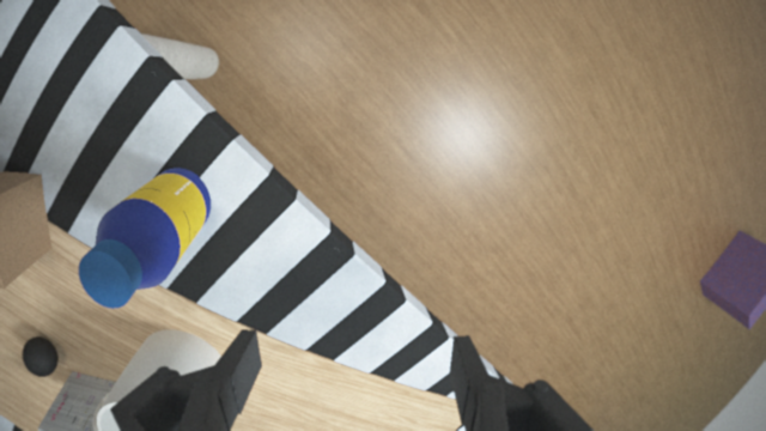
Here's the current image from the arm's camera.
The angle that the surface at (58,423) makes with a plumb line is 0°.
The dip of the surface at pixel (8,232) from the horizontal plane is 90°.
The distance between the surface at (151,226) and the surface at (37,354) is 244 millimetres.
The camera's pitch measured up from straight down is 22°.
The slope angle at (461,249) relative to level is 0°.
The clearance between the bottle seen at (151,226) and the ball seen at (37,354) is 188 millimetres.
